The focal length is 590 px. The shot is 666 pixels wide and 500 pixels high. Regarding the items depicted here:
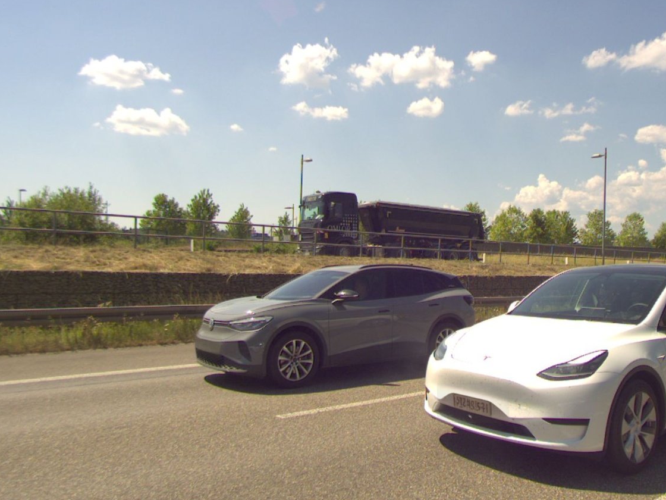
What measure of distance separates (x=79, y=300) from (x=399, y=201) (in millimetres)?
19882

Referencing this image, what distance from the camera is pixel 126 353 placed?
11.4m

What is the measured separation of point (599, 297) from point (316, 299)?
12.5ft

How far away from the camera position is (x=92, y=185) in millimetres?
45817

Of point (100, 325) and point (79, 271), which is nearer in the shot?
point (100, 325)

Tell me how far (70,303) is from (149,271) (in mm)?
1960

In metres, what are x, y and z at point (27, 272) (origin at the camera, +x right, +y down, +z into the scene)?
(-6.83, 0.50, 14.40)

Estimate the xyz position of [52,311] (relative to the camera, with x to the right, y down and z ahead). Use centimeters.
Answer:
(-525, 114, 1194)

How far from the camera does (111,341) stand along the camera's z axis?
40.4 feet

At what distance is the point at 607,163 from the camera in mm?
31052

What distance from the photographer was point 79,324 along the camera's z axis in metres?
12.2

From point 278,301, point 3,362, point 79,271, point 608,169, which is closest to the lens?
point 278,301

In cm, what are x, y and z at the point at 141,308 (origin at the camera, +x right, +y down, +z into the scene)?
(-478, 142, 1569)

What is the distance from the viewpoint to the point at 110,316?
12.5 metres

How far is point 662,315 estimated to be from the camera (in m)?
4.77

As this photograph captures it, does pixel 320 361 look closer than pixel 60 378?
Yes

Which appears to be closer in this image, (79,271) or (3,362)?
(3,362)

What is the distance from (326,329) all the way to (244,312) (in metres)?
1.15

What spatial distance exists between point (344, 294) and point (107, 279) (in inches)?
353

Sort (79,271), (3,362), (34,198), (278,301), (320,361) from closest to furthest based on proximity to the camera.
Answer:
(320,361)
(278,301)
(3,362)
(79,271)
(34,198)

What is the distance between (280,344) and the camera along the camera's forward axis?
7675 mm

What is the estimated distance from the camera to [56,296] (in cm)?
1471

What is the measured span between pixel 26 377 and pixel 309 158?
2804cm
